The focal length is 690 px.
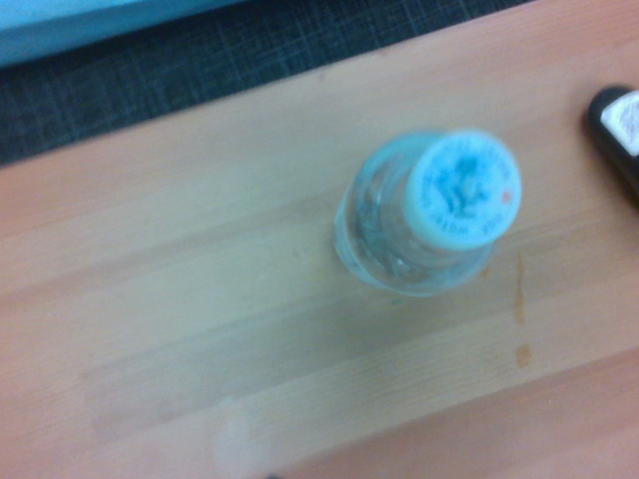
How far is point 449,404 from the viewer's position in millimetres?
388

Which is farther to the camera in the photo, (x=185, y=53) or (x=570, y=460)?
(x=185, y=53)

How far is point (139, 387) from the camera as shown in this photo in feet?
1.248

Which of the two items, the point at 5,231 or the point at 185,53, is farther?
the point at 185,53

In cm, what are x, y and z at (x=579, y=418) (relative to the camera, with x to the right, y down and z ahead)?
(14.6, 10.0, 39.0)

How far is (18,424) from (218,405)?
0.108 metres

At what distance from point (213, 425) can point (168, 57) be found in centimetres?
65.3

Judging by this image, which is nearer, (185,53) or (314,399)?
(314,399)

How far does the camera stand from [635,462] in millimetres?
391

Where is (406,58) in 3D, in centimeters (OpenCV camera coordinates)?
(4.8, -10.1, 38.5)

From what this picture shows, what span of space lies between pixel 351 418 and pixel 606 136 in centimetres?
20.7

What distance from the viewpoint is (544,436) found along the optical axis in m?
0.389

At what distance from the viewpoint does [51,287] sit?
0.379m

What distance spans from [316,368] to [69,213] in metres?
0.161

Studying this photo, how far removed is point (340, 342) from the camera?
1.265 feet

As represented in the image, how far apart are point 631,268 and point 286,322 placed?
19.7 centimetres

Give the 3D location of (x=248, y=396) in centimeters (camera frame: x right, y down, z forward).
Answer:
(-3.9, 8.8, 38.3)

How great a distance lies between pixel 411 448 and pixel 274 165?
0.176 meters

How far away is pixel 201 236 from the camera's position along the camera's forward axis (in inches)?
15.08

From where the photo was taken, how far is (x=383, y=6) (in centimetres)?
88.8

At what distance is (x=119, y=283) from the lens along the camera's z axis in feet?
1.249
